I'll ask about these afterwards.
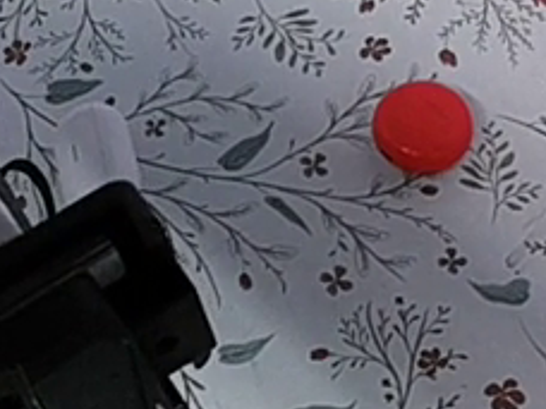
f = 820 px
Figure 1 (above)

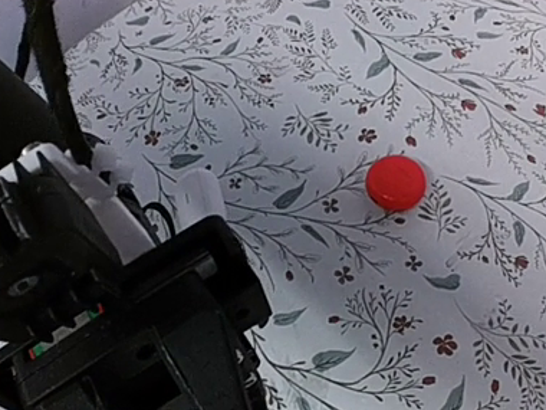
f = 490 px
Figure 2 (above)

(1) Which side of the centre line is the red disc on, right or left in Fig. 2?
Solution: Right.
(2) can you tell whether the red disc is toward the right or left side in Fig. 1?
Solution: Right.
